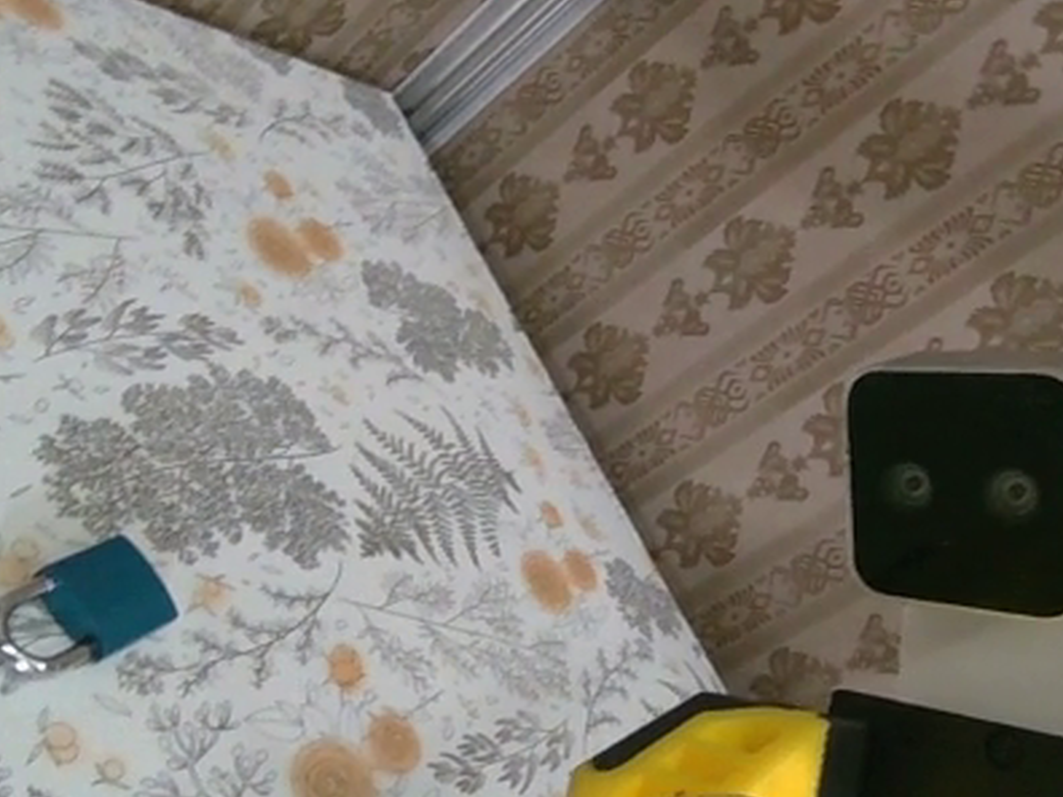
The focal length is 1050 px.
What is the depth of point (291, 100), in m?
0.669
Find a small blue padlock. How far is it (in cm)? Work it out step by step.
Pixel: (108, 599)
Edge pixels: (53, 562), (101, 658)
Size in pixels = √((101 − 53)² + (658 − 562)²) = 107 px
True size ≈ 3.7 cm
Distance = focal length × true size ÷ size in pixels = 1050 × 3.7 ÷ 107 = 36.3 cm
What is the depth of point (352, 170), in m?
0.688
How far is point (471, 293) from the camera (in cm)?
72.9
